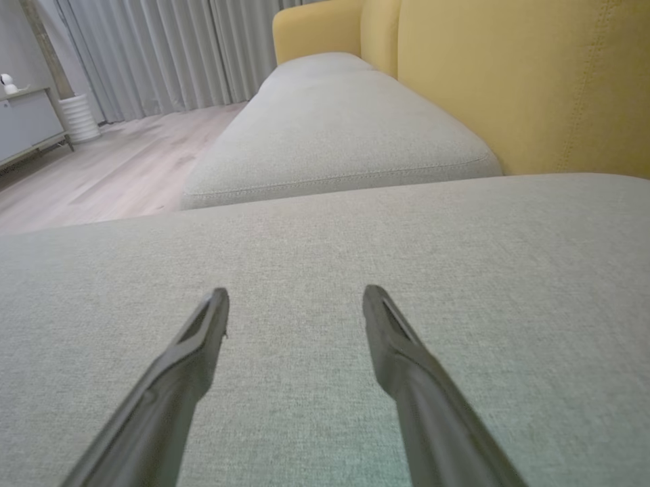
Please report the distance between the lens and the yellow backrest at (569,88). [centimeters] 46.4
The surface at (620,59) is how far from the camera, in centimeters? 41.8
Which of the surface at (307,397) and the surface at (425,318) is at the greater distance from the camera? surface at (425,318)
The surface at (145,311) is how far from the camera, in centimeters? 21.9
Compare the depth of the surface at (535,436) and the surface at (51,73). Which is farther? surface at (51,73)
